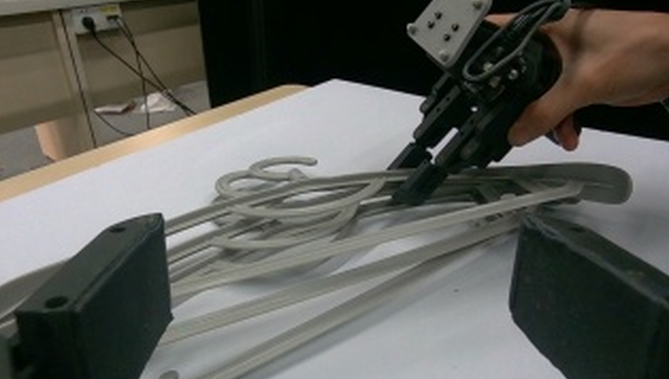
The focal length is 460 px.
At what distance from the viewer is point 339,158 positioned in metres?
0.480

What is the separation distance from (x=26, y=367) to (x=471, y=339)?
24.6 cm

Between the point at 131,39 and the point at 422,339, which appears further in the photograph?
the point at 131,39

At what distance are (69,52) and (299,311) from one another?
1437mm

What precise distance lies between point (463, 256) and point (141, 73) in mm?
1483

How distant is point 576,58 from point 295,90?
0.482 m

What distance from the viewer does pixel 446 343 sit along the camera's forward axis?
26.4cm

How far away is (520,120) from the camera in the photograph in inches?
12.08

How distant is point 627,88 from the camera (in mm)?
297

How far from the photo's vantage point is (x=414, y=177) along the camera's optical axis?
0.343 meters

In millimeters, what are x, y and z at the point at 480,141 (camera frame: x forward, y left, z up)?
(312, -95, 31)

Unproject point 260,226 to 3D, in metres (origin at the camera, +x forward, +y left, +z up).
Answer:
(0.333, 0.054, -0.027)

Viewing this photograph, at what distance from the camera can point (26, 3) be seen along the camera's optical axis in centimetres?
117.6

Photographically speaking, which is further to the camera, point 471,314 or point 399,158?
point 399,158

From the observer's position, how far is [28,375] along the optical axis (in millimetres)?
61

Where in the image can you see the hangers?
[312,231]

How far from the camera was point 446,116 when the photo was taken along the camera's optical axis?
353mm

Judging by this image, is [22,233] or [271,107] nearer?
[22,233]
